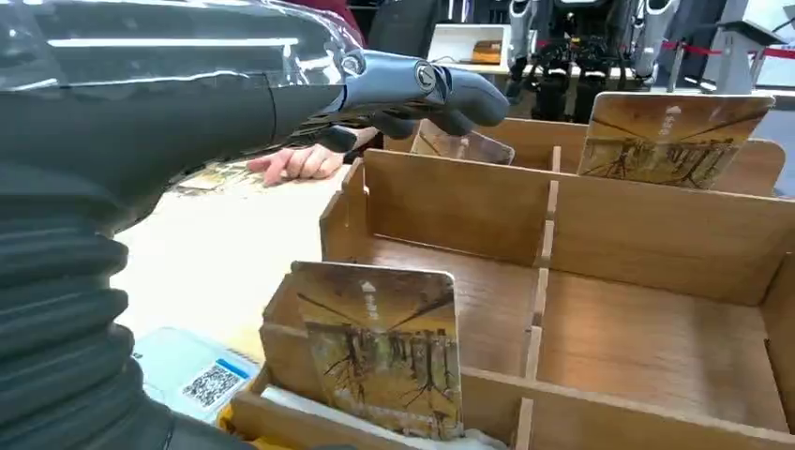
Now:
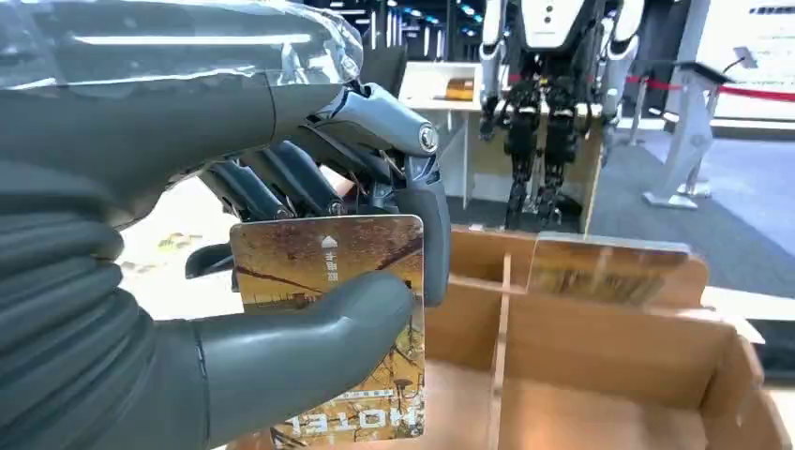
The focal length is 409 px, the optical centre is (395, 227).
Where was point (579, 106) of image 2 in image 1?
[612, 68]
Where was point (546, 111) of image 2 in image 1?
[576, 72]
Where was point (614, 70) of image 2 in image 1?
[652, 26]
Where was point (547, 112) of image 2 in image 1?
[577, 73]
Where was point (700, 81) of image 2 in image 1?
[745, 42]
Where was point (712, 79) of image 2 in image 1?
[759, 41]
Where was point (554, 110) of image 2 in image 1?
[585, 71]
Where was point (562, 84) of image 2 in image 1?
[595, 42]
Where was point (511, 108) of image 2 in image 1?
[540, 70]
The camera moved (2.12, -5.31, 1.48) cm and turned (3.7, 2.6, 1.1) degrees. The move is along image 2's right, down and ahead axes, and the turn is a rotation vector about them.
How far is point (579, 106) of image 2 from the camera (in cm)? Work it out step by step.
Match in image 1: (612, 68)
Lens distortion: small
Corrected for the turn = (612, 68) rotated by (-3.7, -2.6, -1.1) degrees = (582, 97)
Shift in y = 97 - 106 = -9 px, too small to triangulate
Depth by eye ≈ 195.9 cm
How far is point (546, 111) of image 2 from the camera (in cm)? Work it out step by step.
Match in image 1: (576, 72)
Lens distortion: small
Corrected for the turn = (576, 72) rotated by (-3.7, -2.6, -1.1) degrees = (548, 101)
Shift in y = 101 - 111 = -10 px
Pixels from centre = 101 - 227 = -126 px
Depth = (focal length × move down - pixels from centre × move ahead) / shift = (409 × (-5.31) - (-126) × 1.48) / (-10) = (-2171.79 - (-186.48)) / (-10) = -1985.31 / (-10) = 198.5 cm
